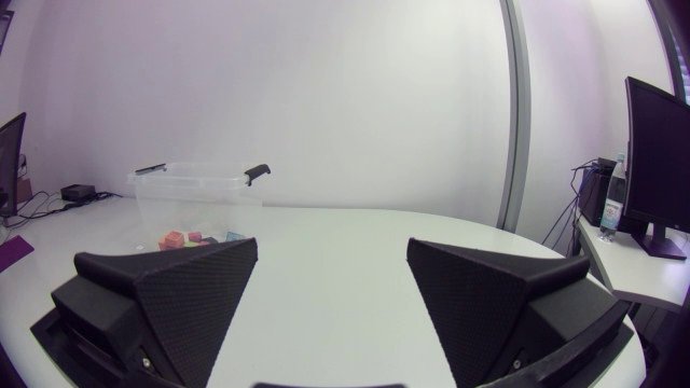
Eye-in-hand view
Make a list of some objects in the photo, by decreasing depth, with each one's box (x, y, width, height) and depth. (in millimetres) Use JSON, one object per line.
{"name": "red block", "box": [165, 231, 19, 17], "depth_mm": 400}
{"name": "clear plastic storage box", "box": [127, 163, 143, 86], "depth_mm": 376}

